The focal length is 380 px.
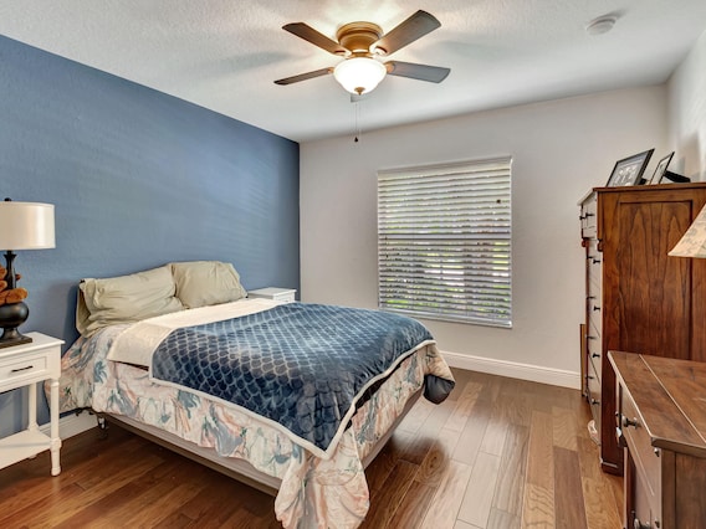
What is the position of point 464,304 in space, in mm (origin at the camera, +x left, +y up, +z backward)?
(-1092, -399, -3781)

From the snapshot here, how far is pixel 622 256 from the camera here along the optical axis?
78.6 inches

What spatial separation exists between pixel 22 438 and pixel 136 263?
1293 millimetres

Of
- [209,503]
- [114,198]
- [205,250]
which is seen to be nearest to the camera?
[209,503]

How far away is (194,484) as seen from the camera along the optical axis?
2.00 metres

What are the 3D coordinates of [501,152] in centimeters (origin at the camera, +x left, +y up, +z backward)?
(-136, 103, -352)

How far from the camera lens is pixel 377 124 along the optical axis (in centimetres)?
391

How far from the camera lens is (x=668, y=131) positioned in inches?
115

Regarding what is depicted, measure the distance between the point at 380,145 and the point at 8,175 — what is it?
3.16m

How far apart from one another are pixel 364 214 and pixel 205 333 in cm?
257

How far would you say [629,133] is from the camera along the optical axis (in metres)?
3.06

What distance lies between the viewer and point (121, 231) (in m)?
2.77

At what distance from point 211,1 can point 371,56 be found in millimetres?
862

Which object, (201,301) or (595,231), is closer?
(595,231)

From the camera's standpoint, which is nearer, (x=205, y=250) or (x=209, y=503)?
(x=209, y=503)

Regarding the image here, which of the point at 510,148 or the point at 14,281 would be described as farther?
the point at 510,148

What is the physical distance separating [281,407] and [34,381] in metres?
1.48

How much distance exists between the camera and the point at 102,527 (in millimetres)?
1687

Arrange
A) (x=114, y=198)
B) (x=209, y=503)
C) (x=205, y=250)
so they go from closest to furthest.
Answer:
(x=209, y=503) → (x=114, y=198) → (x=205, y=250)

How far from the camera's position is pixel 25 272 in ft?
7.35

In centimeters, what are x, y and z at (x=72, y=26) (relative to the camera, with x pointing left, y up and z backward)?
(156, 132, -204)

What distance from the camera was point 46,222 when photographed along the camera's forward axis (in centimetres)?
200

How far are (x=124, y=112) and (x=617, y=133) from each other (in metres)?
3.83
